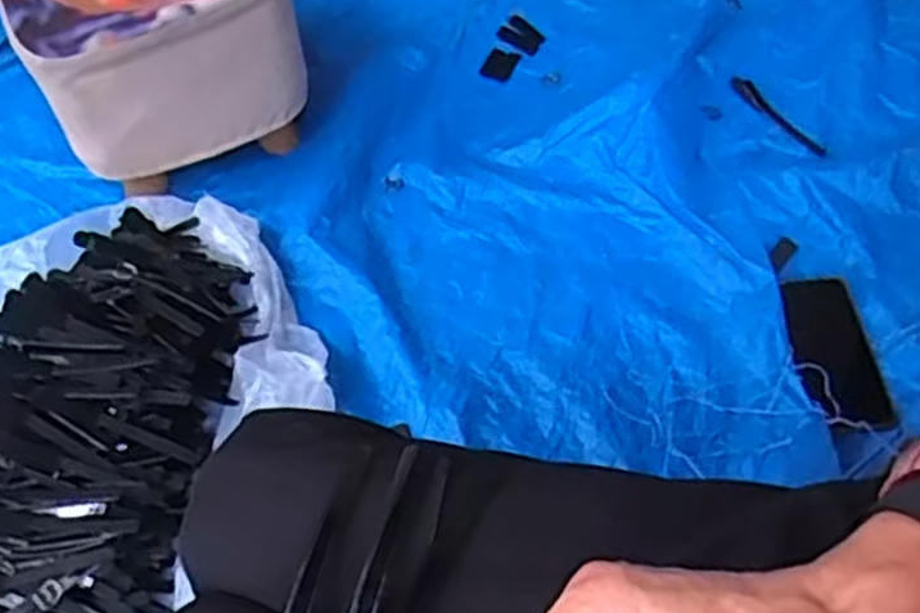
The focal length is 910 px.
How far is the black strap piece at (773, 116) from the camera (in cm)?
105.6
